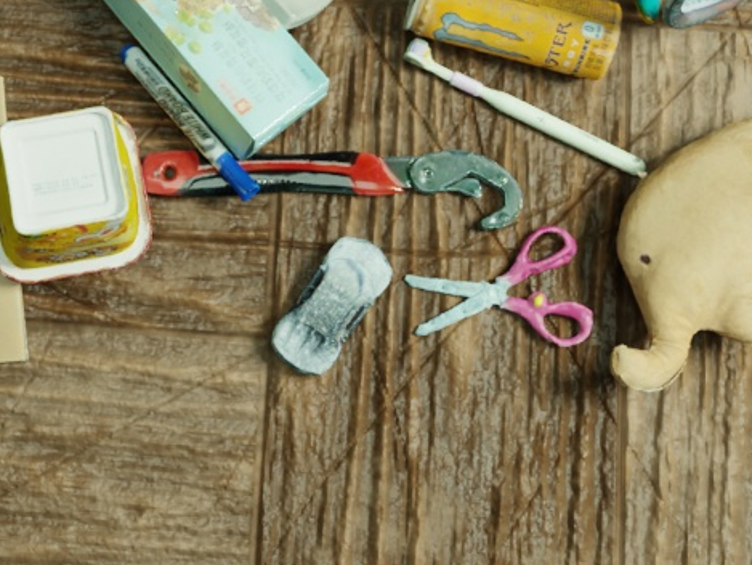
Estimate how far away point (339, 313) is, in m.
1.01
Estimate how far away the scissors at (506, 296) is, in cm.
104.1
